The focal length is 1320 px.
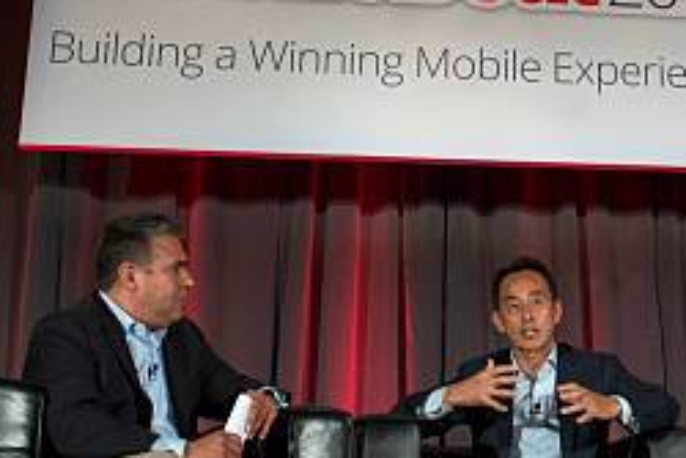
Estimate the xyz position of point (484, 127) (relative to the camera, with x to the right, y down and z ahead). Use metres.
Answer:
(0.35, -0.26, 3.29)

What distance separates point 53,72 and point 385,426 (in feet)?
4.65

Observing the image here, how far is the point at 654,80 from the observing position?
3.30 metres

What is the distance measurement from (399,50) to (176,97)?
22.1 inches

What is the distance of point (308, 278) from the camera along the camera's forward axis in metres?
3.42

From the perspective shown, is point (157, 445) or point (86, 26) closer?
point (157, 445)

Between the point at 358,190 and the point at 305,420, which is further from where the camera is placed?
the point at 358,190

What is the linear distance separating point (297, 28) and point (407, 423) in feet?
4.38

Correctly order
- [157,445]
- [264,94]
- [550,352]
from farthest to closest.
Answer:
[264,94], [550,352], [157,445]

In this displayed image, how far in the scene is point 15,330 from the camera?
3.39 metres

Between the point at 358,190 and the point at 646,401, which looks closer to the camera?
the point at 646,401

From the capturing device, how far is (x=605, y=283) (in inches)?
135

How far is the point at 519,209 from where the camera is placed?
11.4 feet

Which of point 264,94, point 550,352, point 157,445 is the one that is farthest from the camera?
point 264,94

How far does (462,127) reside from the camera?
3289 millimetres

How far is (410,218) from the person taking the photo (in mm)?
3465

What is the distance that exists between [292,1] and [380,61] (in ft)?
0.91

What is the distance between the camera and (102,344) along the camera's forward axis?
2.25 meters

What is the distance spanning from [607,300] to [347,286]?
682mm

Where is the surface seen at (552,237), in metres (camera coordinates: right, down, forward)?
(0.56, 0.02, 3.47)

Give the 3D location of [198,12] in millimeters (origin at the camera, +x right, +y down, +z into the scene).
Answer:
(-354, -542, 3392)

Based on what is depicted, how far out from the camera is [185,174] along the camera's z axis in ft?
11.5

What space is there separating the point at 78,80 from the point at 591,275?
1.37 metres
